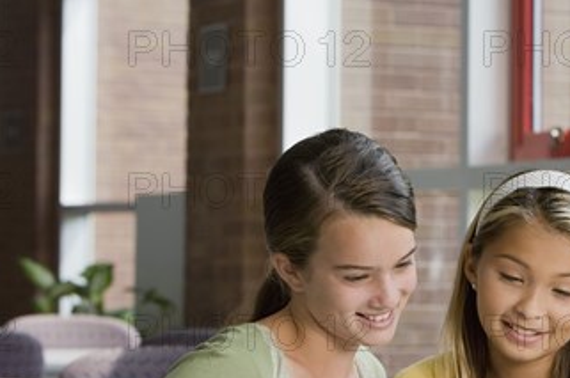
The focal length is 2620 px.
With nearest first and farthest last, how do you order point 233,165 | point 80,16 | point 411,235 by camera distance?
1. point 411,235
2. point 233,165
3. point 80,16

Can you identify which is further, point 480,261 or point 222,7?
point 222,7

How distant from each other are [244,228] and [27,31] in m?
3.68

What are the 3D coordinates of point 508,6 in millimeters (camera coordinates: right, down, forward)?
(729, -596, 8553)

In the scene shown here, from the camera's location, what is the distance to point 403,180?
11.1ft

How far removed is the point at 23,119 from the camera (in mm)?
13350

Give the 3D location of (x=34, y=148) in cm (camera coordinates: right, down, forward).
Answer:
(-126, -21, 1324)

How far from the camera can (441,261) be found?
29.2ft

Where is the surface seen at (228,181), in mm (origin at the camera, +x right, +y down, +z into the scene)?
(-219, -27, 10127)

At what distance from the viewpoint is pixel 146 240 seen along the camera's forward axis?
436 inches

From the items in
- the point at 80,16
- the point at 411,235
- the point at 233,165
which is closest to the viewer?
the point at 411,235

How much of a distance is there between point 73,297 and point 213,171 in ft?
8.43

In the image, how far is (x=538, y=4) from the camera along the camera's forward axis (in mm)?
8381

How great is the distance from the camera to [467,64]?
8592mm

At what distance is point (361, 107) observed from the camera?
9496mm

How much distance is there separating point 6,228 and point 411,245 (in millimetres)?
10454

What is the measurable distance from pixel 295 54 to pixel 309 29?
108 millimetres

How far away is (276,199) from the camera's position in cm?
340

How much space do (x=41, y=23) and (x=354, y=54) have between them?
4009 mm

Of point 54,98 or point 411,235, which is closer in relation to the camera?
point 411,235

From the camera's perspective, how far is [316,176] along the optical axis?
3.31 meters

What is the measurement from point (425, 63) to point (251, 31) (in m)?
1.09
